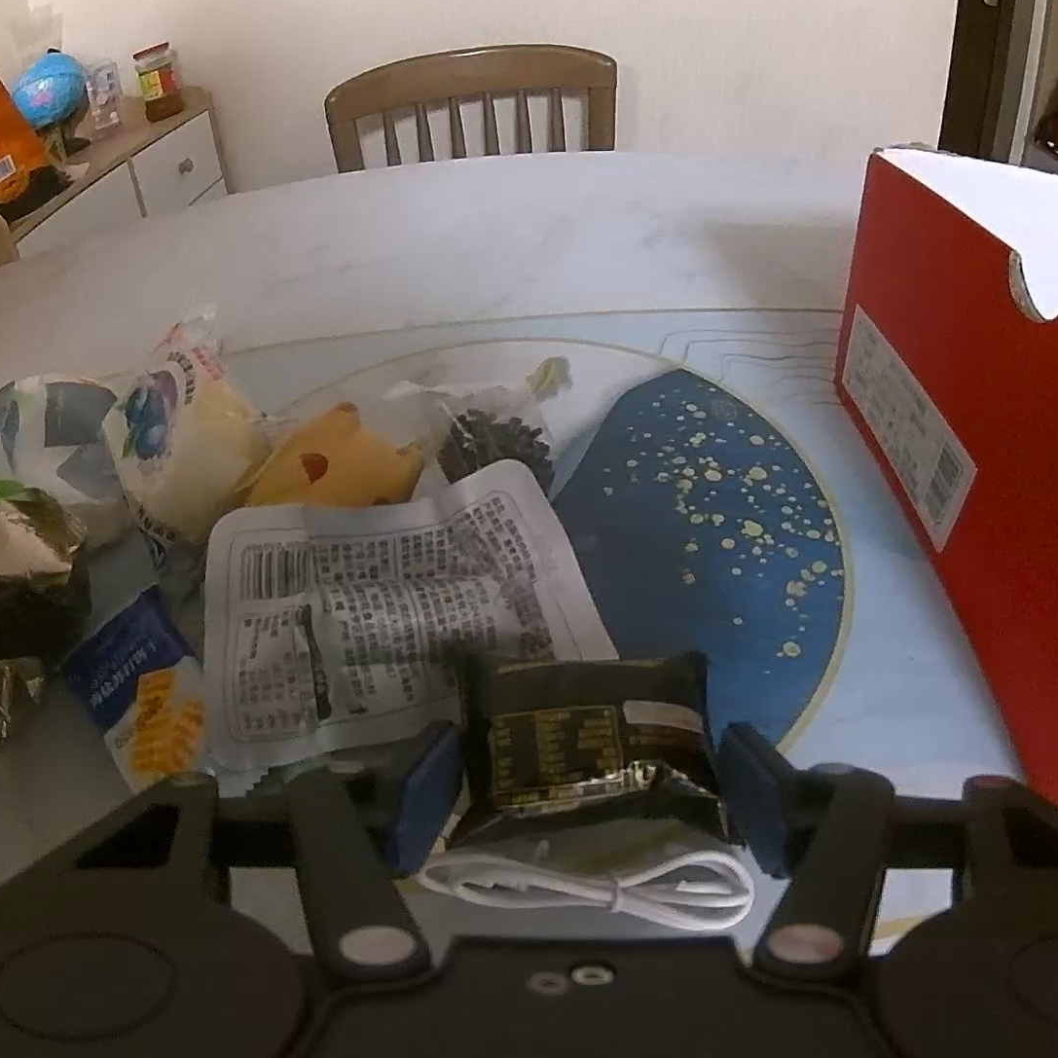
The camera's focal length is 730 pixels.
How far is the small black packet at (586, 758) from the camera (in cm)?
16.0
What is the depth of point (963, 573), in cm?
21.0
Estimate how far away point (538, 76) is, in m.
0.937
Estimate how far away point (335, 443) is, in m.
0.204
